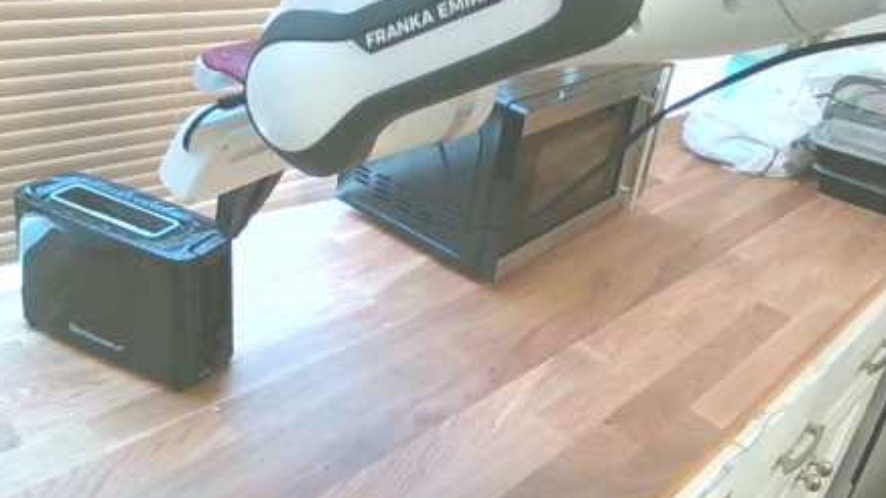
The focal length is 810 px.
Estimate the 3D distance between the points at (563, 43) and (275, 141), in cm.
18.7
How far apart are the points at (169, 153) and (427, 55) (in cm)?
26.8
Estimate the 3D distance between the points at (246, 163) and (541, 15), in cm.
32.5
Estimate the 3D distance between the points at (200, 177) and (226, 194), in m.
0.112
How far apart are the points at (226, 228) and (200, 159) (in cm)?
15.8
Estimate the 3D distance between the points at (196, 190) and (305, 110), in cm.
18.6
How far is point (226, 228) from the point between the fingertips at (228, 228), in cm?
1.5
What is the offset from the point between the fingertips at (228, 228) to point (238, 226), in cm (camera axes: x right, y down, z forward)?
1.3, -0.2, -1.4
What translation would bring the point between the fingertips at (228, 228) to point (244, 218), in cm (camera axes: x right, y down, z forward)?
1.9, -1.0, -1.6
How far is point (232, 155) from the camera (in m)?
0.608
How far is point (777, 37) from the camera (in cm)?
39.8
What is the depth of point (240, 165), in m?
0.624
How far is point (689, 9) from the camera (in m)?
0.382
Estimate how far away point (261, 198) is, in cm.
71.7
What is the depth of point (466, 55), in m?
0.411
